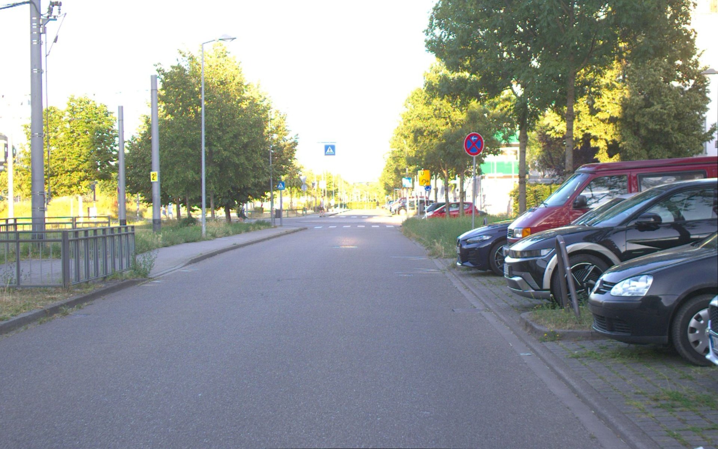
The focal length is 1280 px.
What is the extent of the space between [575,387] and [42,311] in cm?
876

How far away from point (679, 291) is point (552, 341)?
2471 mm

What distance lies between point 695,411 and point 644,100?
163 feet

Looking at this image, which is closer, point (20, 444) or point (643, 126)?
point (20, 444)

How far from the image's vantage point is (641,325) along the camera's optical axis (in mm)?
11117

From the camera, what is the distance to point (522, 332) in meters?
14.5

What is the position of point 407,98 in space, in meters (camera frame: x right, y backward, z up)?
(2.84, -70.96, 6.67)

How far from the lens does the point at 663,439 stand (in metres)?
7.89

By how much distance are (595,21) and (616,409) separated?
17994 millimetres

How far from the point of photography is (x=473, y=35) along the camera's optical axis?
33.2 meters

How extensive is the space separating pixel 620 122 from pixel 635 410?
54.8 m

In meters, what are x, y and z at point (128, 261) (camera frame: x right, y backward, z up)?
(-4.20, -23.62, -0.76)

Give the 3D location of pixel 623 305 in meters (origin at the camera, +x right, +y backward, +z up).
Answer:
(2.29, -10.96, -0.72)

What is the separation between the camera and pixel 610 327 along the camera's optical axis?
11.7 m

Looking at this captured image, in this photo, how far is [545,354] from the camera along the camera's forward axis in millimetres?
12524

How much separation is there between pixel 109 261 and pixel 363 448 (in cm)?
1488

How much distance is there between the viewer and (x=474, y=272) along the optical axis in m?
24.7

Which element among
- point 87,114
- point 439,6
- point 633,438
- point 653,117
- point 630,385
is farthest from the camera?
point 87,114

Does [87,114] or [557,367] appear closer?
[557,367]

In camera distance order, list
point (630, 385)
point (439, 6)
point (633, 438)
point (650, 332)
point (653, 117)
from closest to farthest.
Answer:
point (633, 438), point (630, 385), point (650, 332), point (439, 6), point (653, 117)

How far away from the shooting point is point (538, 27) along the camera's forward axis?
27.1 meters

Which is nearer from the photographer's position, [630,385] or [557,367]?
[630,385]

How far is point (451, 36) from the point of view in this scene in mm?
34417
